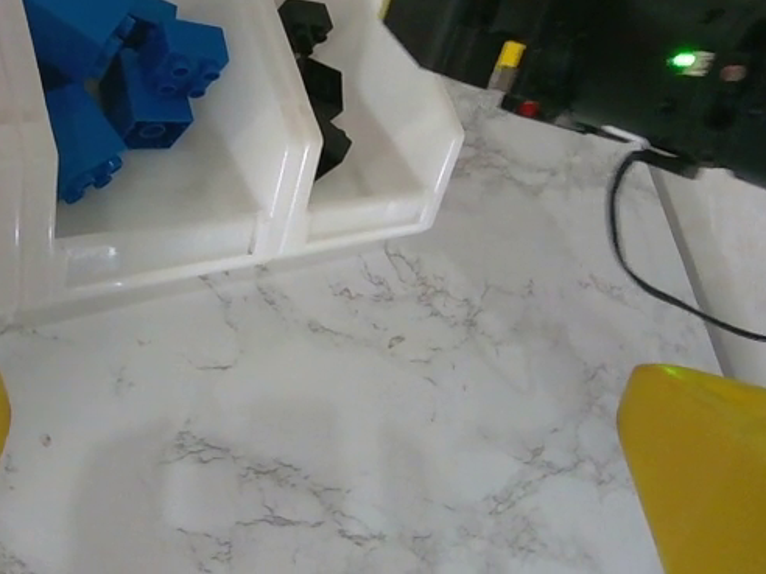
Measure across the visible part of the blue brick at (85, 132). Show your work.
True size ~ 4.8 cm
Endpoints: (79, 84), (93, 186)
Size in the image = sqrt((93 - 79)**2 + (186 - 84)**2) = 103 px
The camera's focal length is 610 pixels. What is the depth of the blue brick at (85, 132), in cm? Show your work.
Distance from the camera = focal length * true size / size in the image = 610 * 4.8 / 103 = 28.4 cm
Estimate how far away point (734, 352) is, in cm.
61.4
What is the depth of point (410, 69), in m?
0.37
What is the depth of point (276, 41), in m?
0.29
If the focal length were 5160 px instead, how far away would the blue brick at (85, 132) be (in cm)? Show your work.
Distance from the camera = focal length * true size / size in the image = 5160 * 4.8 / 103 = 240.5 cm
